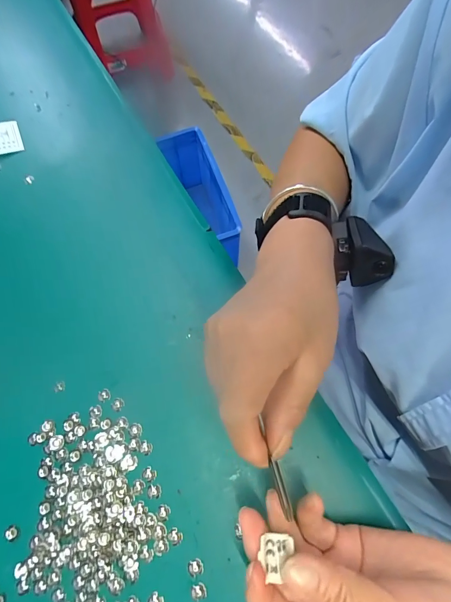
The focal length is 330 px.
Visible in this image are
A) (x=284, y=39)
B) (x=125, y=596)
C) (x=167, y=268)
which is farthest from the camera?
(x=284, y=39)

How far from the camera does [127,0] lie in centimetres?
143.0

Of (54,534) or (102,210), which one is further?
(102,210)

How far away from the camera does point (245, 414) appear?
160 millimetres

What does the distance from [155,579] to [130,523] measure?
3.9 cm

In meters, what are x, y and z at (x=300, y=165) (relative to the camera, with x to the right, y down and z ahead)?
(0.065, -0.117, 0.294)

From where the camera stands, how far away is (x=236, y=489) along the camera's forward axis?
0.235 m

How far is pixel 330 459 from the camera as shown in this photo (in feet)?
0.823

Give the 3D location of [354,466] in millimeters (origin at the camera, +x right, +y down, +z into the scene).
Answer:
(97, 126, 247)

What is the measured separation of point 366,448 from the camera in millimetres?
359

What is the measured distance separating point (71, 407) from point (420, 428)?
10.75 inches

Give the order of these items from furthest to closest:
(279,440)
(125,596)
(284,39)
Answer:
(284,39) → (125,596) → (279,440)

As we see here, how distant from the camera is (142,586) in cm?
21.7

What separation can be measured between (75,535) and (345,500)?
0.195m

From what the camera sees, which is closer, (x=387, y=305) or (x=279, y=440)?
(x=279, y=440)

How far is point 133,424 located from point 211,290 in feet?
0.421

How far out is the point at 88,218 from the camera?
1.116 feet

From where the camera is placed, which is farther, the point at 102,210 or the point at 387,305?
the point at 102,210

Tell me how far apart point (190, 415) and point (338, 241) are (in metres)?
0.175

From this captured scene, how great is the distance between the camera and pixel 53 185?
34.3 cm

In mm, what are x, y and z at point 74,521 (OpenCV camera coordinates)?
(-109, 159, 230)

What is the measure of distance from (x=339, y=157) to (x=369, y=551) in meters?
0.288

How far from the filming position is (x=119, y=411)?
0.259 meters
